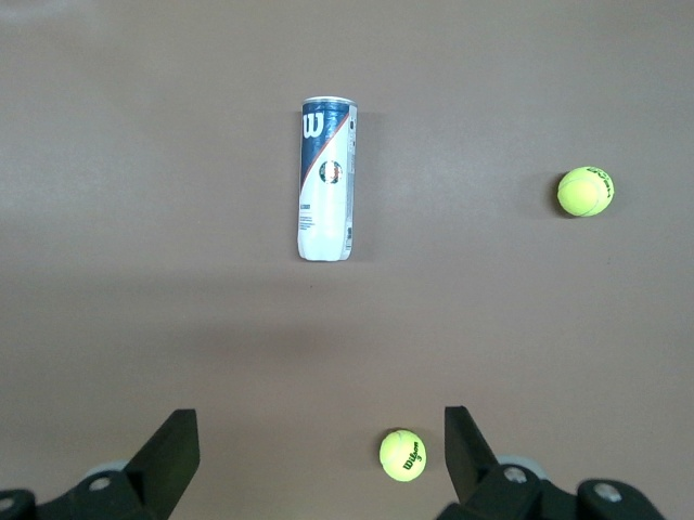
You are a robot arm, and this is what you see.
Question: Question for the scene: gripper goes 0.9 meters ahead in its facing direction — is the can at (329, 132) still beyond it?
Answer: No

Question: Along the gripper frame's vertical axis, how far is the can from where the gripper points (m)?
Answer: 0.179 meters up

